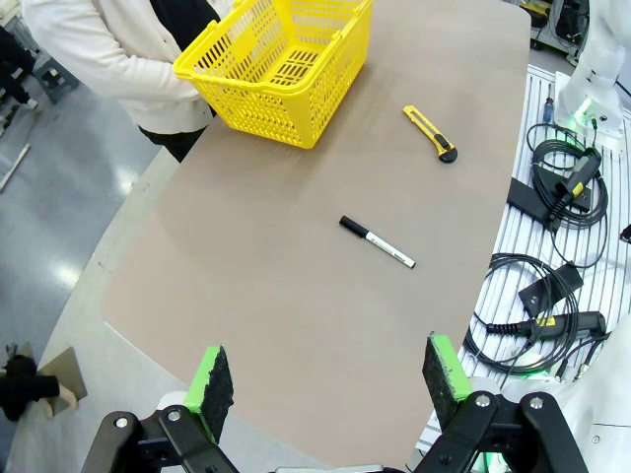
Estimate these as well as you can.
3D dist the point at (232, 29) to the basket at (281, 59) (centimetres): 16.8
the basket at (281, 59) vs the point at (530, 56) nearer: basket at (281, 59)
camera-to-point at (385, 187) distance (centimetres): 58.2
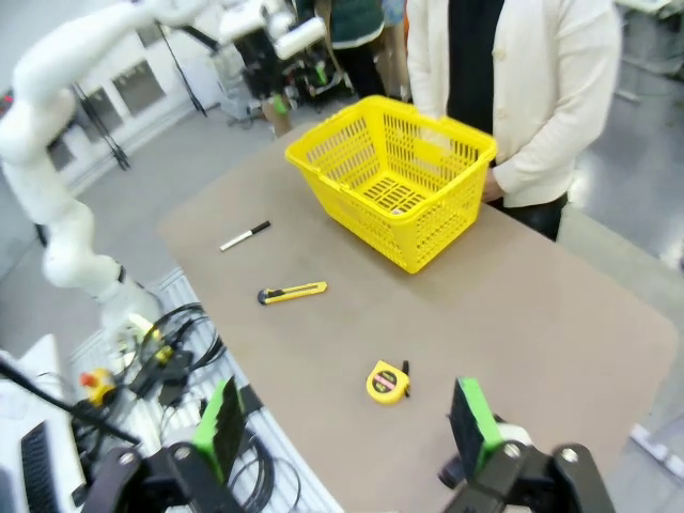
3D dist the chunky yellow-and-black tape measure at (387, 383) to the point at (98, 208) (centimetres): 364.2
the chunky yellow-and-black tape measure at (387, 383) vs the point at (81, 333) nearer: chunky yellow-and-black tape measure at (387, 383)
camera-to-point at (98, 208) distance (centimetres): 320.6
